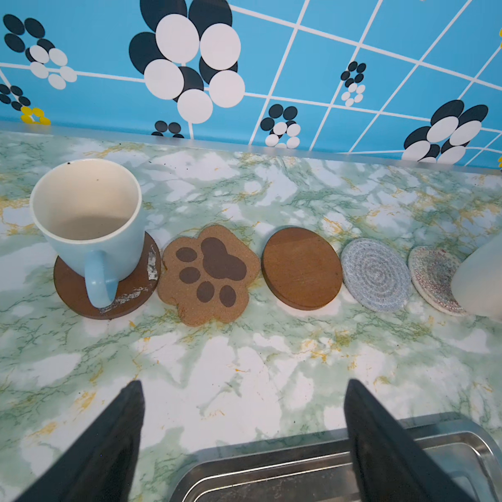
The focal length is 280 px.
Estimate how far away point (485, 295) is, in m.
0.324
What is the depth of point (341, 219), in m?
0.444
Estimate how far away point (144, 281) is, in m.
0.323
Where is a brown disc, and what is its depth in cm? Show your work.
Pixel: (302, 269)
Opposite edges: (270, 238), (332, 299)
Apparent size = √((332 - 270)² + (299 - 238)²) = 87 px
Real size ≈ 10.9 cm
Depth = focal length × real size / apparent size = 280 × 10.9 / 87 = 35.1 cm
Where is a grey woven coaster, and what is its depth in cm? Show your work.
Pixel: (374, 267)
Opposite edges: (371, 239), (381, 311)
Apparent size = √((381 - 371)² + (311 - 239)²) = 73 px
Real size ≈ 10.2 cm
Depth = focal length × real size / apparent size = 280 × 10.2 / 73 = 39.1 cm
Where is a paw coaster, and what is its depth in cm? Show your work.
Pixel: (210, 274)
Opposite edges: (172, 241), (242, 311)
Apparent size = √((242 - 172)² + (311 - 241)²) = 99 px
Real size ≈ 12.1 cm
Depth = focal length × real size / apparent size = 280 × 12.1 / 99 = 34.2 cm
